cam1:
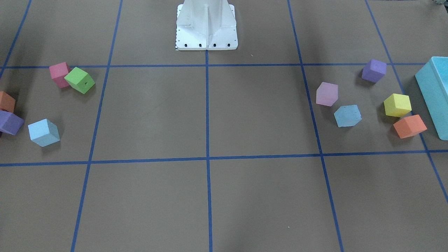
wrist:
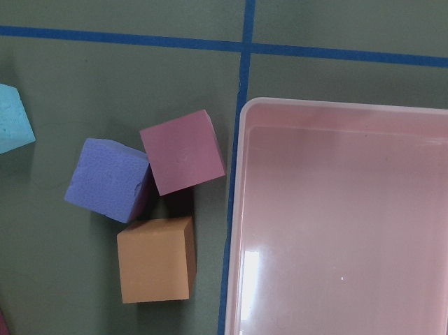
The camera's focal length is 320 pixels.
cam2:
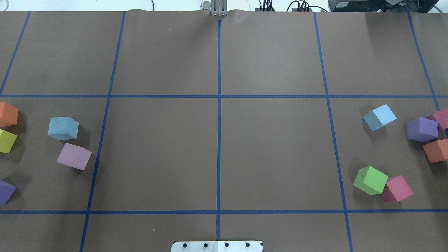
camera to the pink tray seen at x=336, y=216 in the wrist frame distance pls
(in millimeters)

339

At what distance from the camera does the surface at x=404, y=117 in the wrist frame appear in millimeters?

255

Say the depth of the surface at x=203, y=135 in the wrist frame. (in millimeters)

276

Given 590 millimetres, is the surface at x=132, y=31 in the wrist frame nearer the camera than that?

yes

